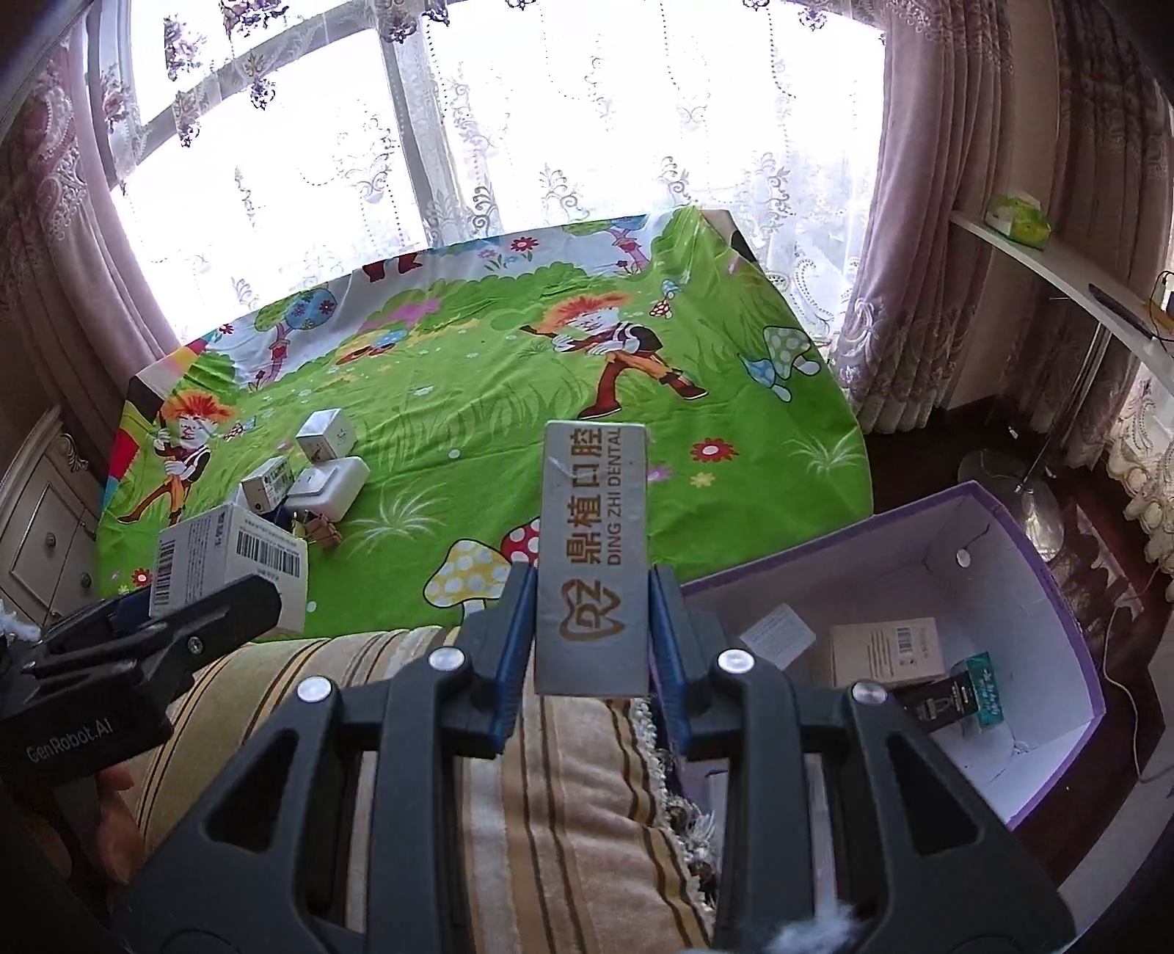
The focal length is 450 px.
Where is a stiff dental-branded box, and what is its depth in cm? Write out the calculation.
Location: (593, 555)
Opposite edges: (539, 559), (646, 559)
Span in the image = 646 - 539 = 107 px
Actual span: about 2.8 cm
Depth = focal length * actual span / span in the image = 450 * 2.8 / 107 = 11.8 cm
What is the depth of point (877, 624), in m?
0.269
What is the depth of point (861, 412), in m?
0.986
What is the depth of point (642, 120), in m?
0.617
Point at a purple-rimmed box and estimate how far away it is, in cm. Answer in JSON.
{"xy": [894, 564], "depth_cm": 32.8}
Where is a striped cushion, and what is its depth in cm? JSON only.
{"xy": [564, 816], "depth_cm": 11.6}
